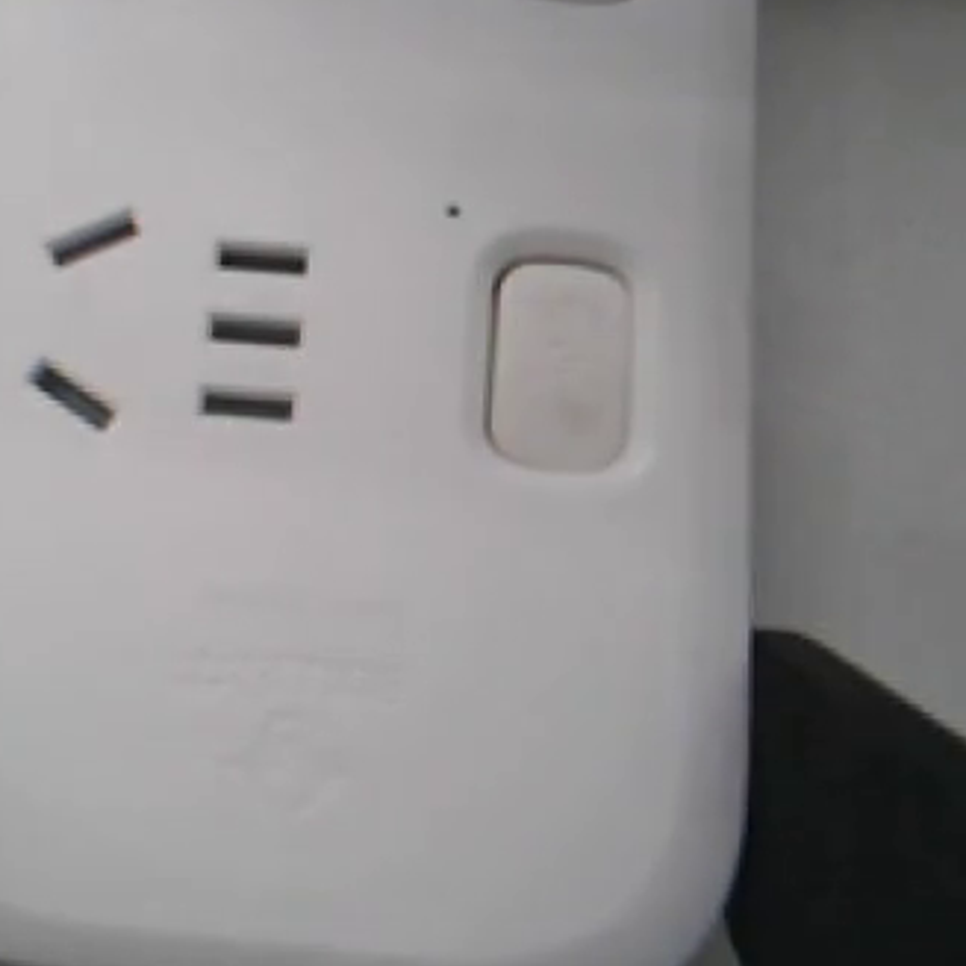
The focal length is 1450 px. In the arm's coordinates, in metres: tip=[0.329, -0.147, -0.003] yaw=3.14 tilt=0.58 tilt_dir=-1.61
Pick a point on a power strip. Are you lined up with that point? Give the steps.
Power strip: at (301, 637)
Going straight down, the gripper lands at: (300, 798)
Gap right in the picture ≈ 0.000 m
Gap up in the picture ≈ 0.013 m
Picture right, in the arm's axes = (cos(yaw), sin(yaw)) = (cos(3.14), sin(3.14)) = (-1.000, 0.002)
Picture up, in the arm's axes = (-sin(yaw), cos(yaw)) = (-0.002, -1.000)
Move = gap right * picture right + gap up * picture up = 0.000 * (-1.000, 0.002) + 0.013 * (-0.002, -1.000) = (0.000, -0.013) m
Goal = tip + move = (0.329, -0.147) + (0.000, -0.013) = (0.329, -0.160) m
Length of the move = sqrt(0.000^2 + (-0.013)^2) = 0.013 m
Lined up (within 0.02 m)? 0.013 < 0.02, so yes
